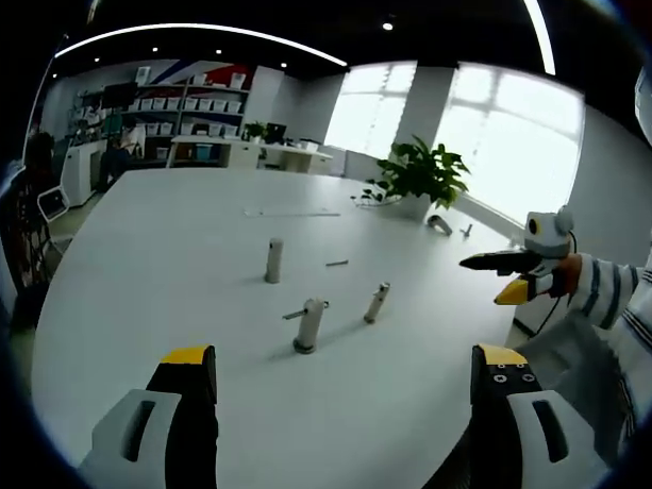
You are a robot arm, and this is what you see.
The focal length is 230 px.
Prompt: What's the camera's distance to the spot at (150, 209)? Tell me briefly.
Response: Roughly 42.3 centimeters.

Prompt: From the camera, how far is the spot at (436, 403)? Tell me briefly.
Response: It's 18.5 centimeters away.

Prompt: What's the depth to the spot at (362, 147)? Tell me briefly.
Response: Roughly 350.1 centimeters.

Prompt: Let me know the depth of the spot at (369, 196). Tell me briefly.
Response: Maybe 82.8 centimeters.

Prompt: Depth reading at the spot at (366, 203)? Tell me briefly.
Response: I'd estimate 92.2 centimeters.

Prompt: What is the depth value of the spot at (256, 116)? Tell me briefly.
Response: Estimated at 460.1 centimeters.

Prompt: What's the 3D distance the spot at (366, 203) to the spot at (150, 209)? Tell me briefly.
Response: They're about 78.6 centimeters apart.

